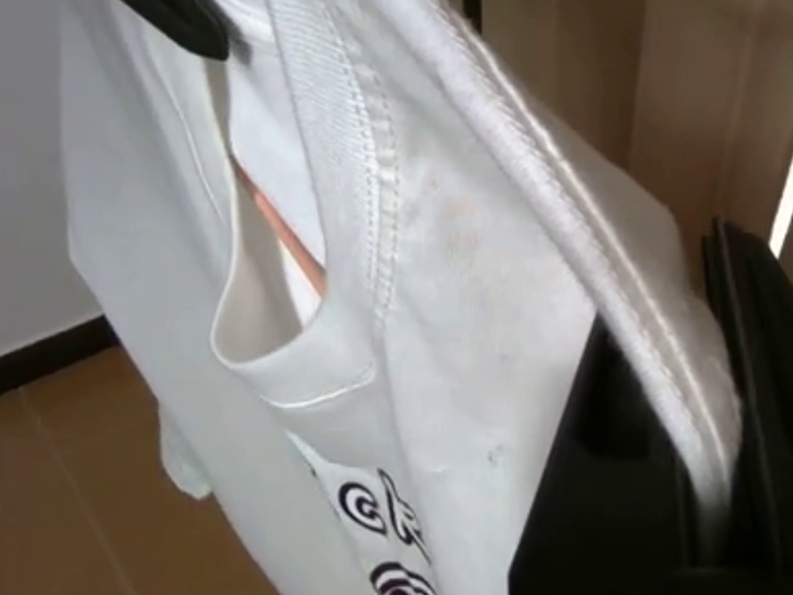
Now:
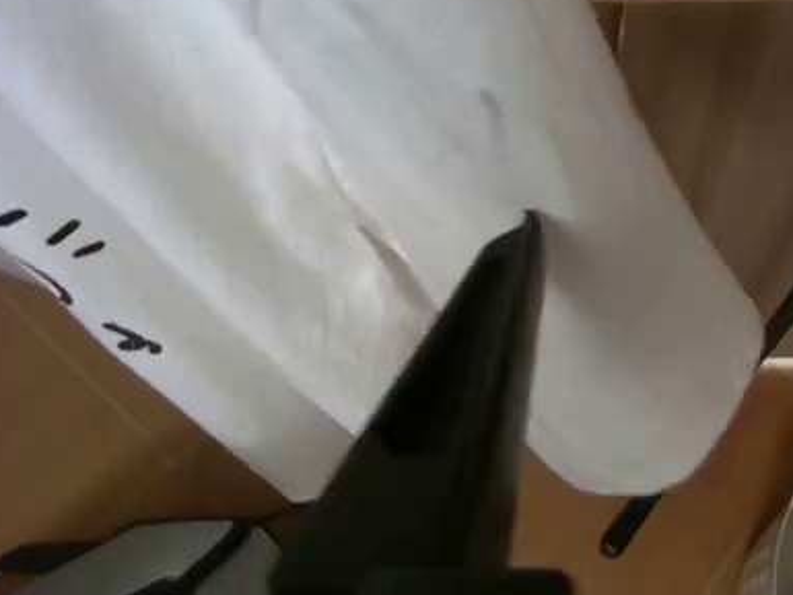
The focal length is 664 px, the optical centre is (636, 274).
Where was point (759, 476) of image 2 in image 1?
out of view
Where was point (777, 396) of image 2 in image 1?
out of view
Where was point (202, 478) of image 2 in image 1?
out of view
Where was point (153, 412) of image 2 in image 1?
out of view
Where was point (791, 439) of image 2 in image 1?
out of view
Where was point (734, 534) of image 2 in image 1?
out of view
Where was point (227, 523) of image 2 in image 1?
out of view
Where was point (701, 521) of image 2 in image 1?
out of view
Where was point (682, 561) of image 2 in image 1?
out of view
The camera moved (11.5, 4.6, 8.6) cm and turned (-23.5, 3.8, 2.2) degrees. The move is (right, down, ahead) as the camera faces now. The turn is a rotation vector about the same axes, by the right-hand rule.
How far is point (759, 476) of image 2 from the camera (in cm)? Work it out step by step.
Match in image 1: out of view, so can't triangulate
Estimated depth ~ 122.2 cm
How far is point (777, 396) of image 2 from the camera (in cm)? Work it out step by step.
Match in image 1: out of view, so can't triangulate
Estimated depth ~ 130.5 cm
